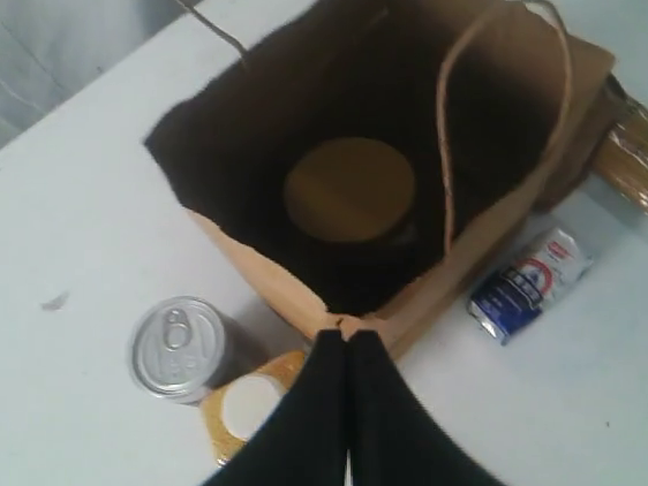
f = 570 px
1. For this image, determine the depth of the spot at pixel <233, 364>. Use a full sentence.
The spot at pixel <233, 364> appears at a camera distance of 43.2 cm.
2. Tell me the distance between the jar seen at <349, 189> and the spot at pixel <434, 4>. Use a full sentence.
A straight line from the jar seen at <349, 189> to the spot at pixel <434, 4> would be 13.5 cm long.
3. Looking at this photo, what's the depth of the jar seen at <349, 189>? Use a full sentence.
In this image, the depth of the jar seen at <349, 189> is roughly 39.2 cm.
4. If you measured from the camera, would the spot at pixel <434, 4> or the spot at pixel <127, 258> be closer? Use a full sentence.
When the spot at pixel <434, 4> and the spot at pixel <127, 258> are compared by distance to the camera, the closer is the spot at pixel <434, 4>.
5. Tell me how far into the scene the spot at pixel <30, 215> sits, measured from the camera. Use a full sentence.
In this image, the depth of the spot at pixel <30, 215> is roughly 63.5 cm.
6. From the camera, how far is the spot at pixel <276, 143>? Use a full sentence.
From where the picture was taken, the spot at pixel <276, 143> is about 41.6 cm away.
